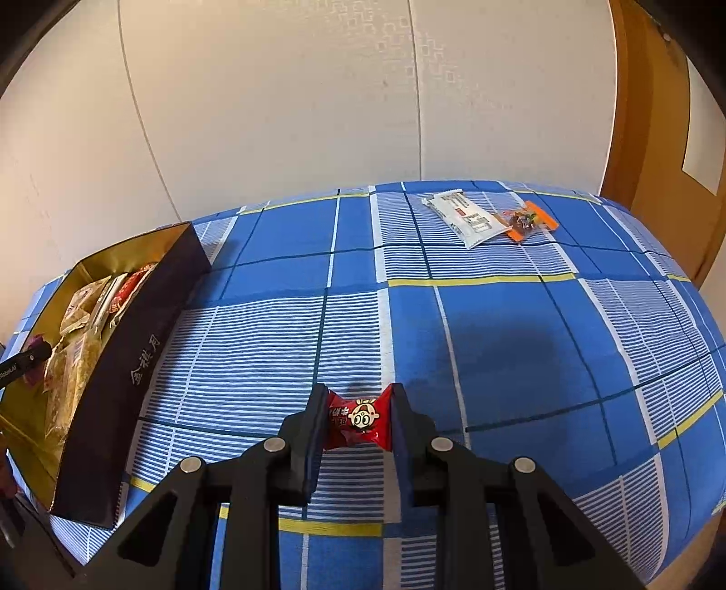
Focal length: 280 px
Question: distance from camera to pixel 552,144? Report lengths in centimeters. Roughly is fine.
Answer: Looks like 29 centimeters.

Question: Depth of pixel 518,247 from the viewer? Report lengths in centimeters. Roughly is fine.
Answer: Pixel 518,247 sits about 22 centimeters away.

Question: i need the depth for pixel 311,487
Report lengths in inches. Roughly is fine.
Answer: Maybe 3 inches.

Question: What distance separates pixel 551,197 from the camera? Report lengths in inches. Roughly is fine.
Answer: Estimated at 11 inches.

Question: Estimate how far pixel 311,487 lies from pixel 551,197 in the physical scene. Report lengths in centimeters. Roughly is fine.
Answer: approx 39 centimeters

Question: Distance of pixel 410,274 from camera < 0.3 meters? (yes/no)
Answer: yes

